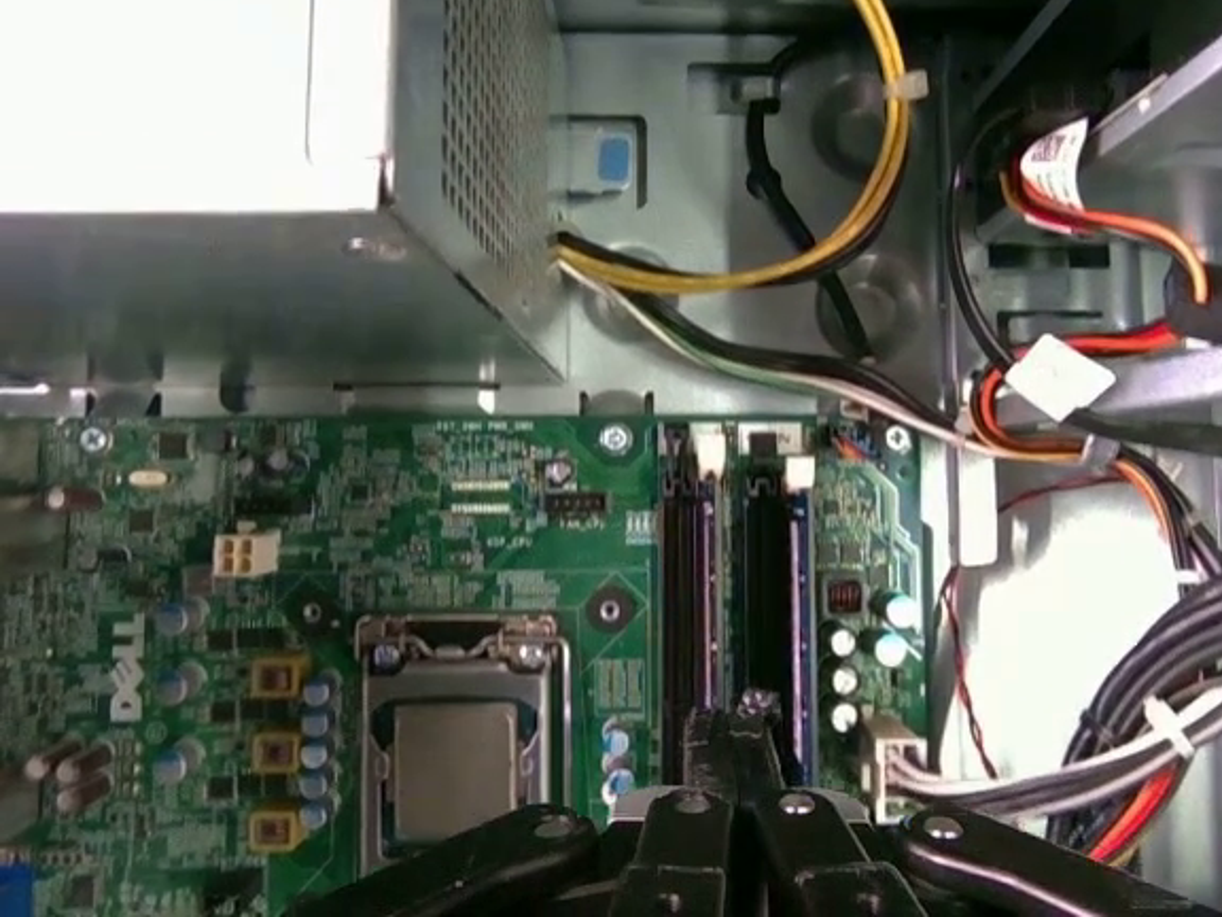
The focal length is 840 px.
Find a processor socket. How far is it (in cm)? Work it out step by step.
Position in the image: (450, 758)
Edges: (364, 744), (568, 737)
Span in pixels = √((568 − 364)² + (744 − 737)²) = 204 px
True span ≈ 4.9 cm
Distance = focal length × true span ÷ span in pixels = 840 × 4.9 ÷ 204 = 20.2 cm
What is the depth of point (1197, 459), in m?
0.190
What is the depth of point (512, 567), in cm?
21.3
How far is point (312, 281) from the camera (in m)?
0.103
